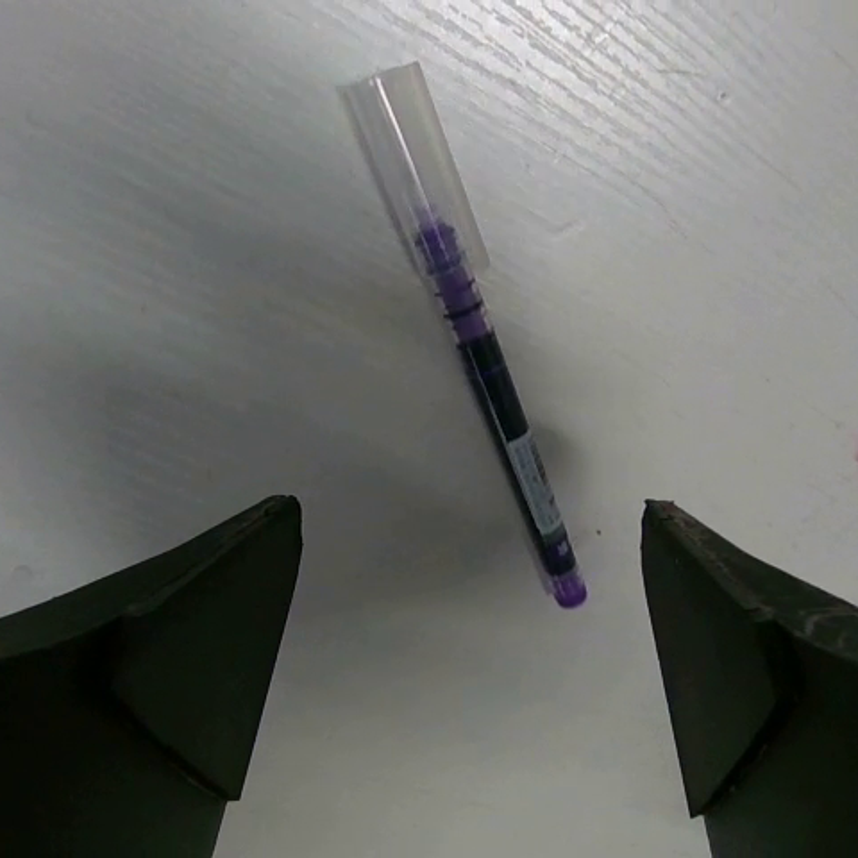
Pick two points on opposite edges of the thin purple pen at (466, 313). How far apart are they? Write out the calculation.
Real size ≈ 13.9 cm
Opposite edges: (377, 74), (576, 605)
Size in the image = √((576 − 377)² + (605 − 74)²) = 567 px
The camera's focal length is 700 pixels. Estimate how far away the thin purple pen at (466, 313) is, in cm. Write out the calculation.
Depth = focal length × real size ÷ size in the image = 700 × 13.9 ÷ 567 = 17.2 cm
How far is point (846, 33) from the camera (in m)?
0.148
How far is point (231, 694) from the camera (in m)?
0.112
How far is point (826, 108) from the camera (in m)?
0.154
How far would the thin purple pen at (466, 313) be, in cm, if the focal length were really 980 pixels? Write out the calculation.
Depth = focal length × real size ÷ size in the image = 980 × 13.9 ÷ 567 = 24.0 cm
